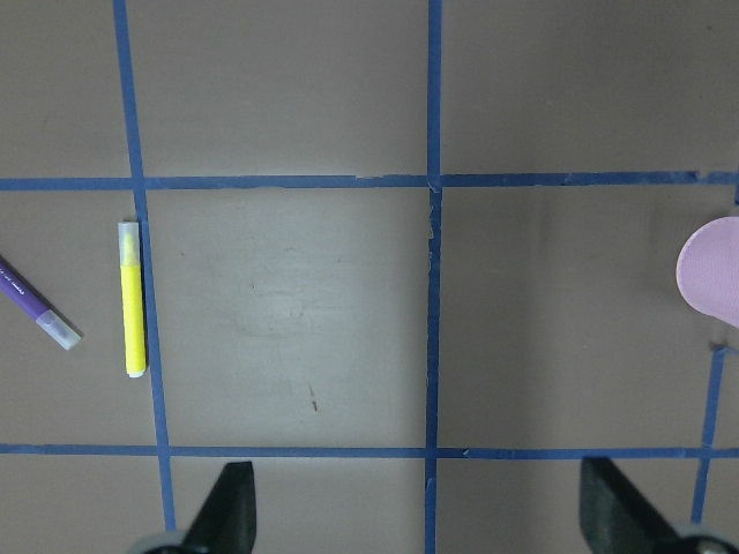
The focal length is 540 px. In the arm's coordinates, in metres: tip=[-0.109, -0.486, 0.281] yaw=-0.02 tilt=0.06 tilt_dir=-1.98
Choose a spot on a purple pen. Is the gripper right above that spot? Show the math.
Purple pen: at (14, 287)
Going straight down, the gripper lands at: (398, 288)
Offset right in the image ≈ -0.323 m
Offset up in the image ≈ 0.007 m
Image right, in the arm's axes = (cos(yaw), sin(yaw)) = (cos(-0.02), sin(-0.02)) = (1.000, -0.020)
Image up, in the arm's axes = (-sin(yaw), cos(yaw)) = (0.020, 1.000)
Move = offset right × image right + offset up × image up = -0.323 × (1.000, -0.020) + 0.007 × (0.020, 1.000) = (-0.323, 0.013) m
Goal = tip + move = (-0.109, -0.486) + (-0.323, 0.013) = (-0.432, -0.473) m
Distance to move = √((-0.323)² + 0.013²) = 0.323 m
Lined up (within 0.02 m)? 0.323 ≥ 0.02, so no
